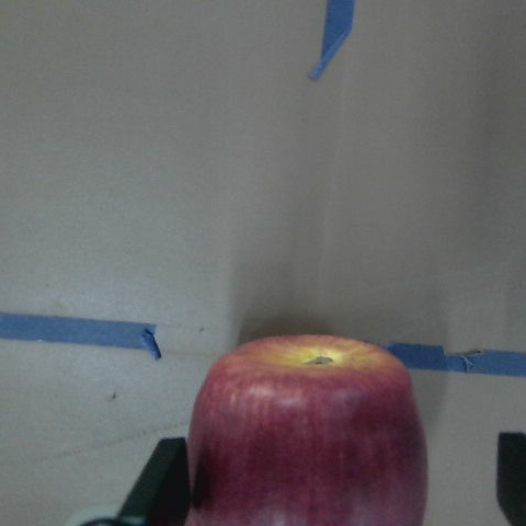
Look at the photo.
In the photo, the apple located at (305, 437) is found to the left of the gripper.
